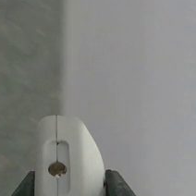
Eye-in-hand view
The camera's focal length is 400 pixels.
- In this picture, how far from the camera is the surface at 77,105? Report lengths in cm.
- Roughly 82.6 cm.
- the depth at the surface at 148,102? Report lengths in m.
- Close to 0.800 m.
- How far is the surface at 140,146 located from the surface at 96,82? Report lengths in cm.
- Straight line: 15.7 cm.
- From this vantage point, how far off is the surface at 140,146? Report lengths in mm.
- It's roughly 793 mm from the lens.
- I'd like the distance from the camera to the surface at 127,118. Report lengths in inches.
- The depth is 31.7 in.
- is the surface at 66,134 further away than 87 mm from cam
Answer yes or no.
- Yes.
